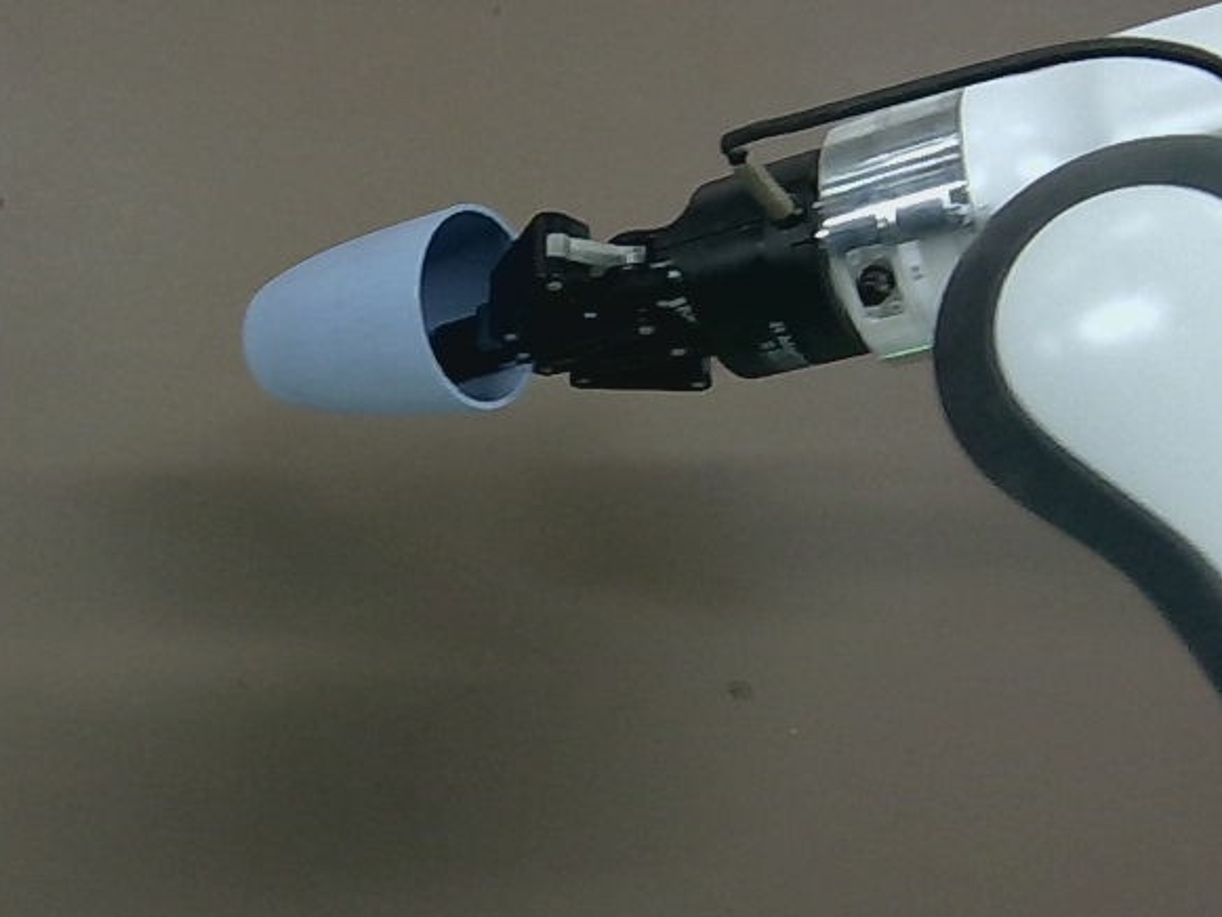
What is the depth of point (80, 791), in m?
0.83
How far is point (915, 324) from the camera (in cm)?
46.6
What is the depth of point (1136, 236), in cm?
32.6
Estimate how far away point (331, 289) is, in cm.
53.9
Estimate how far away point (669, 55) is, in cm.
87.5
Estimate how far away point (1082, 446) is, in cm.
32.5
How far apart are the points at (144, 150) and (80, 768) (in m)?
0.37
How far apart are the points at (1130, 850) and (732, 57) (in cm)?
52.1
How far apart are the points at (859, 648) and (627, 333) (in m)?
0.40
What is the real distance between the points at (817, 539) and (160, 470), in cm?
38.9
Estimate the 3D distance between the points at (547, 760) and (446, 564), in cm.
12.7
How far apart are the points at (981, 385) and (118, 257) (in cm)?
62.0
